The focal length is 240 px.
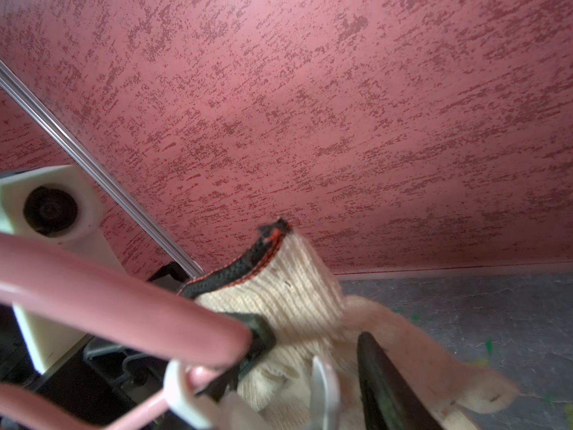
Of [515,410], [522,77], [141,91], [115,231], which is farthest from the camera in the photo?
[115,231]

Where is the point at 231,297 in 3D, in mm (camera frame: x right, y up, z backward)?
(-22, -31, -99)

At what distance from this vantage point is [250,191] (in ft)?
1.93

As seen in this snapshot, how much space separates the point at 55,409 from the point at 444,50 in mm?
437

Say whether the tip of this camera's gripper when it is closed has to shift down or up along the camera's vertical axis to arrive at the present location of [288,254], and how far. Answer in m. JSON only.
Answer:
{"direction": "up", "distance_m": 0.035}

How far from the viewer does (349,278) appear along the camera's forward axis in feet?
2.04

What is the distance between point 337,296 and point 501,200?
1.424 feet

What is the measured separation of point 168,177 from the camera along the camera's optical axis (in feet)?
2.24

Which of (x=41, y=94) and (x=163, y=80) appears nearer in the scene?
(x=163, y=80)

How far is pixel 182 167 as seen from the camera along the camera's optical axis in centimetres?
63.3

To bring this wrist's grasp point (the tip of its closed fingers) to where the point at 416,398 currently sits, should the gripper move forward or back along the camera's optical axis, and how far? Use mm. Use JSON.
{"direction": "back", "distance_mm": 34}

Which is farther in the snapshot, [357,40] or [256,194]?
[256,194]

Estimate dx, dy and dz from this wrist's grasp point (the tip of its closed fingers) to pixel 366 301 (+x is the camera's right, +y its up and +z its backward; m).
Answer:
(0.032, 0.012, -0.013)

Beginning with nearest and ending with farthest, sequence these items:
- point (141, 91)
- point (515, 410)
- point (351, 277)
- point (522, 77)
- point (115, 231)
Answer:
point (522, 77) → point (515, 410) → point (141, 91) → point (351, 277) → point (115, 231)

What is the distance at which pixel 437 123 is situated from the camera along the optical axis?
0.34 metres

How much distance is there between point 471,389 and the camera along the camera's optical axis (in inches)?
5.14

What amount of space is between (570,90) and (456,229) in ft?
0.77

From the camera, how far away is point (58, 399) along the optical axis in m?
0.10

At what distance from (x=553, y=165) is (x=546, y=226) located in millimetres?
109

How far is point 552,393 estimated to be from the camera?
0.988 ft

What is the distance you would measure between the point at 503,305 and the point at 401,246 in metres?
0.19

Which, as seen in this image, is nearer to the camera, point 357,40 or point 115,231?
point 357,40

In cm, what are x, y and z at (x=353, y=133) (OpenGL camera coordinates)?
(11.4, 12.9, -40.2)

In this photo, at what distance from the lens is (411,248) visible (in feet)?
1.67

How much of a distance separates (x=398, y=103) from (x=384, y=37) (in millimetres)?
84

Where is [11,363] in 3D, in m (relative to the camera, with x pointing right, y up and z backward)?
(-0.154, -0.078, -0.144)

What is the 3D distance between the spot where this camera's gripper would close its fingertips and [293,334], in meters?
0.006
